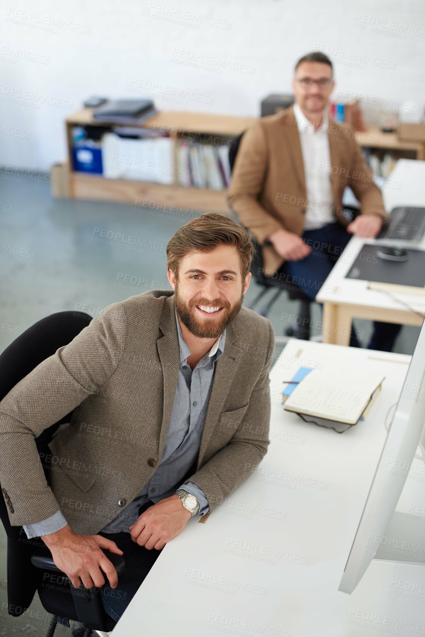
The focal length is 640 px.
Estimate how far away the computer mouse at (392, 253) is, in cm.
282.2
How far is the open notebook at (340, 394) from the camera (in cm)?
183.1
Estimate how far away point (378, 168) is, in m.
4.719
